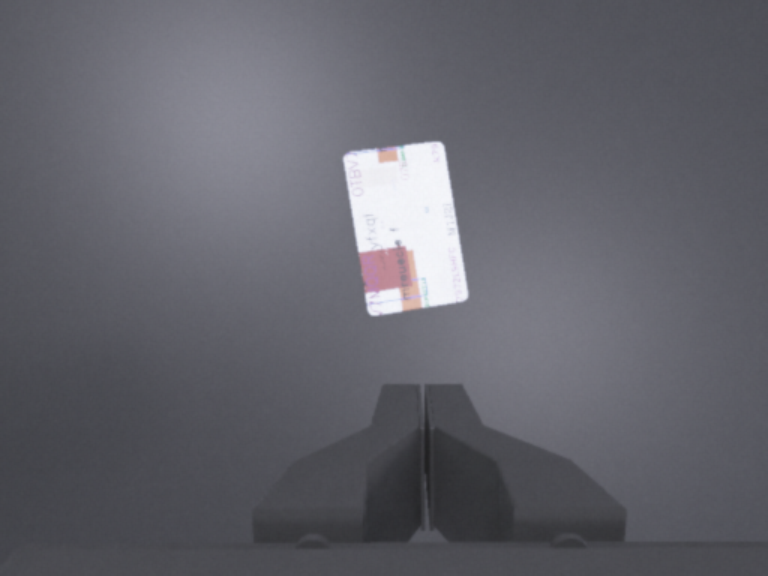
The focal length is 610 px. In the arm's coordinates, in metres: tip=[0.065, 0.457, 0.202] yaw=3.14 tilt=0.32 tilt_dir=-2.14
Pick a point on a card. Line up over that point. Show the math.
Card: at (405, 227)
Going straight down, the gripper lands at: (348, 366)
Gap right in the image ≈ 0.031 m
Gap up in the image ≈ 0.072 m
Image right, in the arm's axes = (cos(yaw), sin(yaw)) = (cos(3.14), sin(3.14)) = (-1.000, 0.002)
Image up, in the arm's axes = (-sin(yaw), cos(yaw)) = (-0.002, -1.000)
Move = gap right · image right + gap up · image up = 0.031 · (-1.000, 0.002) + 0.072 · (-0.002, -1.000) = (-0.031, -0.072) m
New position = tip + move = (0.065, 0.457) + (-0.031, -0.072) = (0.034, 0.385) m
Distance to move = √((-0.031)² + (-0.072)²) = 0.078 m
Lined up already (within 0.02 m)? 0.078 ≥ 0.02, so no
